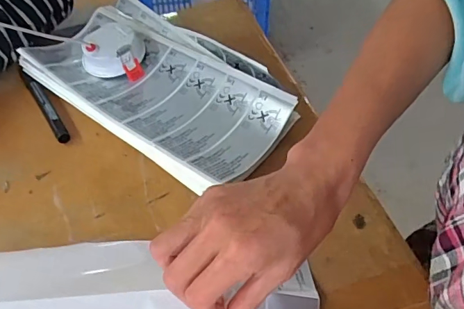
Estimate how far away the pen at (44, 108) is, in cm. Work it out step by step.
Edges: (20, 67), (64, 144)
Physical span parallel to the image plane ≈ 9.9 cm
Apparent span = √((64 - 20)² + (144 - 67)²) = 89 px
Focal length ≈ 440 px
Depth = focal length · physical span / apparent span = 440 · 9.9 / 89 = 48.9 cm
